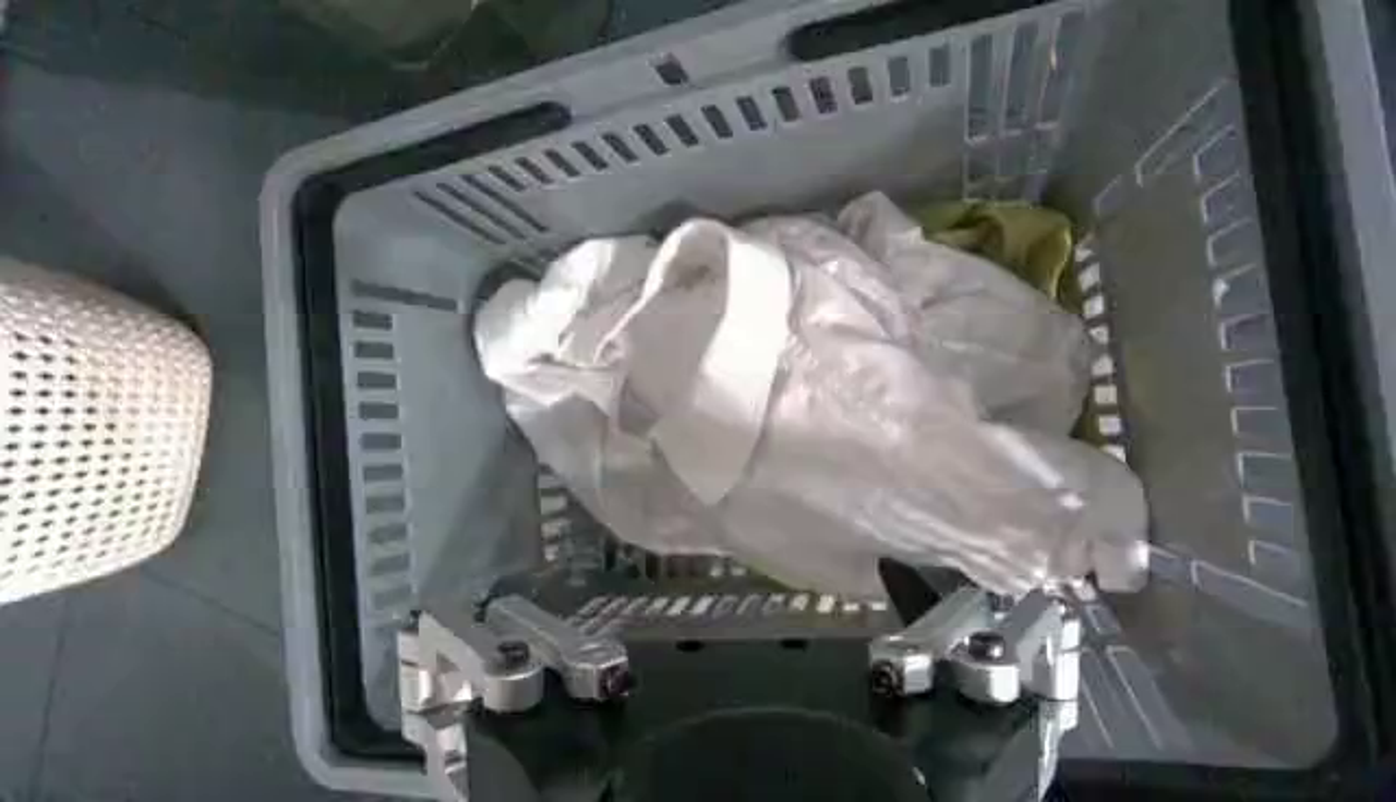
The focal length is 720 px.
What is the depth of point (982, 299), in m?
0.331
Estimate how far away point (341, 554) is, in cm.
30.5
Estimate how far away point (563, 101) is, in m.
0.271
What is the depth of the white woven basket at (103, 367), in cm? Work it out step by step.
Actual size ≈ 22.8 cm
Edge pixels: (105, 290), (105, 574)
Size in the image = 574 − 290 = 284 px
Distance = focal length × actual size / size in the image = 720 × 22.8 / 284 = 57.8 cm
